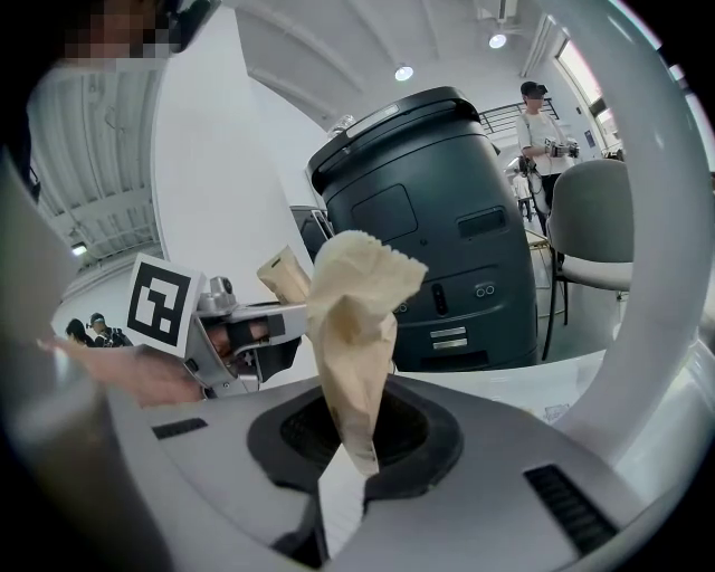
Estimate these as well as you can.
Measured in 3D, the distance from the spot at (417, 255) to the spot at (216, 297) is 40 centimeters.
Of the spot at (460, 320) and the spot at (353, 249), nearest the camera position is the spot at (353, 249).
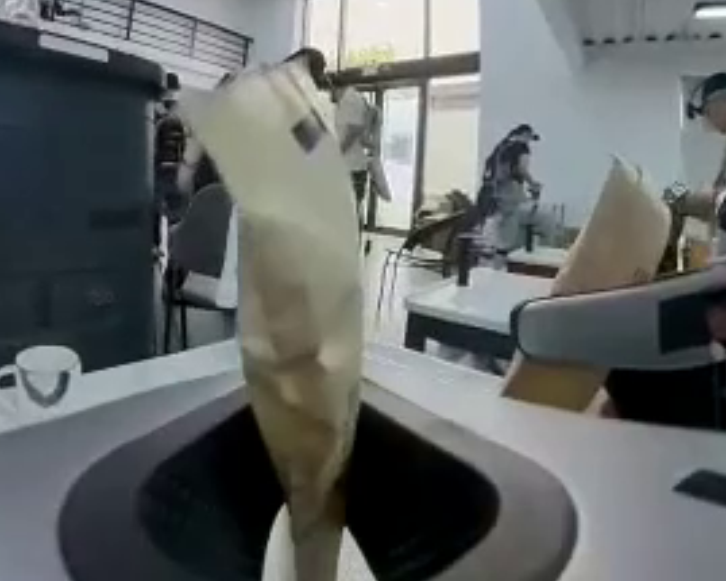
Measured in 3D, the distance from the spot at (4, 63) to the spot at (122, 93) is 24 centimeters.
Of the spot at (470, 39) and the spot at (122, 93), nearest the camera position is the spot at (122, 93).
